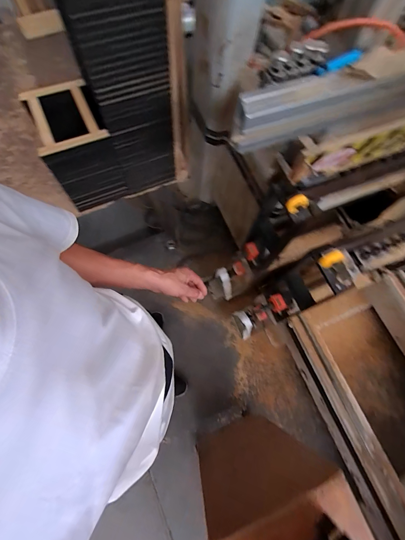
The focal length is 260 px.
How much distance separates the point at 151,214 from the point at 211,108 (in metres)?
0.82

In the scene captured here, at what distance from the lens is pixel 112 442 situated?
267 millimetres

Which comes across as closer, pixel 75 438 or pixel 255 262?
pixel 75 438

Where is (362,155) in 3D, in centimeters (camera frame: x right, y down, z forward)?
(38.5, -27.6, 62.8)

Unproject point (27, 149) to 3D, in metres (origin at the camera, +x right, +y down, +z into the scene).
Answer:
(-0.724, -0.500, 1.082)

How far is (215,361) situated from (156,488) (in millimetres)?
667

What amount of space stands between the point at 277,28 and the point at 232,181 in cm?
65.0

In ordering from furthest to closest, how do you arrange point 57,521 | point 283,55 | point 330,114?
point 330,114 > point 283,55 > point 57,521

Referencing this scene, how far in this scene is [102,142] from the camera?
73.6cm

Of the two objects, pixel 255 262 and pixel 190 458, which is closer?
pixel 255 262

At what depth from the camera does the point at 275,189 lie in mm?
752

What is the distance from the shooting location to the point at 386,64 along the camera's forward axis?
16.09 inches

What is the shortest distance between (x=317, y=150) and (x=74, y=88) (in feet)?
2.36

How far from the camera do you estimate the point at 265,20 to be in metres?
1.03

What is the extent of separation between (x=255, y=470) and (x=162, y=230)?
1383 mm

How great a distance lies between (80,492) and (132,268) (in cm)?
38.6

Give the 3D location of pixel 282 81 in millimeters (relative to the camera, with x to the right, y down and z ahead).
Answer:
(116, -275, 381)

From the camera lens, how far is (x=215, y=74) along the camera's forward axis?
3.351 feet

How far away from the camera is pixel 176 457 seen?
1.32m

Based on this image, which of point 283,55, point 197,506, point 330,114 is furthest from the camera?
point 197,506

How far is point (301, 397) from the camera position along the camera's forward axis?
144.4 centimetres

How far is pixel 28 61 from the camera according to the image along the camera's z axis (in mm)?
1300

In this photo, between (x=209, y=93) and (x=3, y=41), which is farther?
(x=3, y=41)
